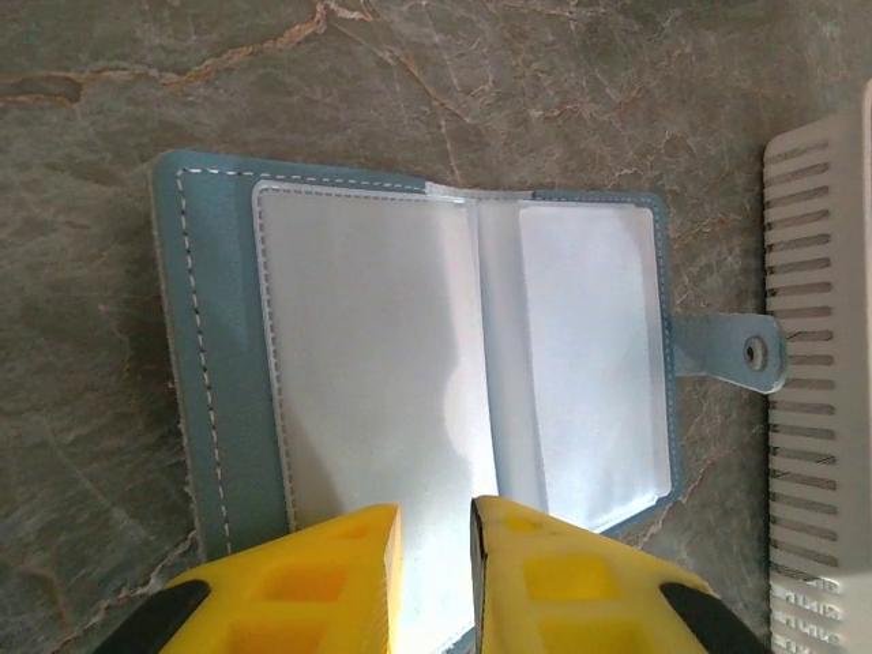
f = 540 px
How far off is the open teal card holder at x=218, y=354 from the hand's fingertips? About 4.7cm straight-line.
